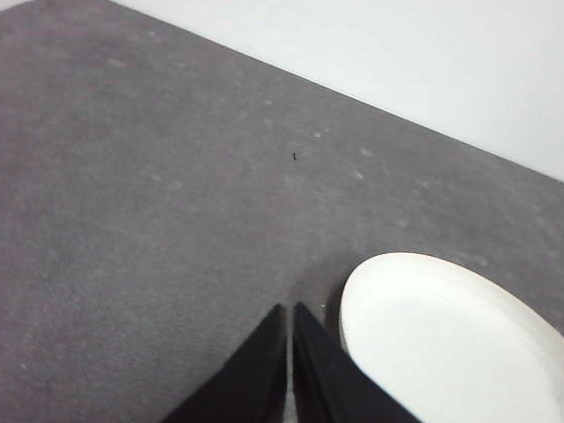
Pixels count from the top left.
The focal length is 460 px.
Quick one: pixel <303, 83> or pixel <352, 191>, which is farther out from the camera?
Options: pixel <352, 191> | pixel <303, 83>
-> pixel <303, 83>
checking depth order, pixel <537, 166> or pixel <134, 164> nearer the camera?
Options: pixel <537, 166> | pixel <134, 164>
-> pixel <134, 164>
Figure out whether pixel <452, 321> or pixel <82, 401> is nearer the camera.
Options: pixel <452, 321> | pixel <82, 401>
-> pixel <82, 401>
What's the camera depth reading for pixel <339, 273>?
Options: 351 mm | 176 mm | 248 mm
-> 351 mm
